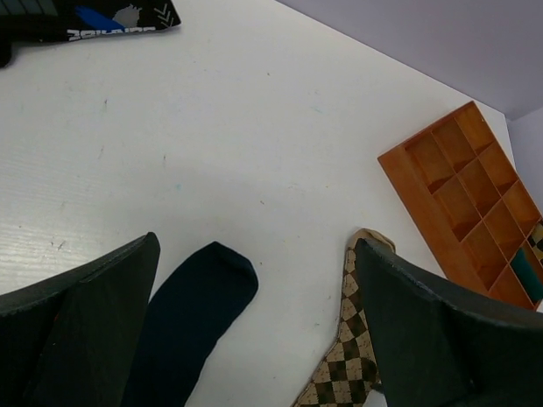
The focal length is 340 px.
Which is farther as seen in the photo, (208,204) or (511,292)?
(511,292)

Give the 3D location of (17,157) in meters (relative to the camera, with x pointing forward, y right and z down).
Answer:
(0.319, -0.240, -0.044)

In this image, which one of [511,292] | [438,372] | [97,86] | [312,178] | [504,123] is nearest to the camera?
[438,372]

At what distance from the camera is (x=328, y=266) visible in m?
0.447

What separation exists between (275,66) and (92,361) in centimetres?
47.4

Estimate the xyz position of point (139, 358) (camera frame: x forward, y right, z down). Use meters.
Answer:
(0.313, -0.122, 0.143)

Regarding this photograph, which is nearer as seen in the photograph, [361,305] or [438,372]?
[438,372]

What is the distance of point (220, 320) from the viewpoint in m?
0.357

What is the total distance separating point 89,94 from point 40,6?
9.7cm

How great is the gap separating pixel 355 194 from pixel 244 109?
199 millimetres

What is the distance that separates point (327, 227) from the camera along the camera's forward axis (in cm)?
46.2

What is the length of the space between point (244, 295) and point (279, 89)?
0.956ft

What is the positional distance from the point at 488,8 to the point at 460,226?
0.347 m

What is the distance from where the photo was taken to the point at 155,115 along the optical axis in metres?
0.393

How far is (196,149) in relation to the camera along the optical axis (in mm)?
406

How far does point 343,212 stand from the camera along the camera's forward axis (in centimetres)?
48.3

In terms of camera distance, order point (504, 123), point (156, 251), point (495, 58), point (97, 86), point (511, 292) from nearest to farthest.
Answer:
point (156, 251)
point (97, 86)
point (511, 292)
point (495, 58)
point (504, 123)

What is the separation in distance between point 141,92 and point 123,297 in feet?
1.107

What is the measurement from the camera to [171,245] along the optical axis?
1.188 ft

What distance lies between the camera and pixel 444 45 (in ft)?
2.002

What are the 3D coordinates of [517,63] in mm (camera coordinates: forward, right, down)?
(642, 464, -264)

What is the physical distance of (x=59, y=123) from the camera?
34.4cm

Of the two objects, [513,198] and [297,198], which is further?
[513,198]
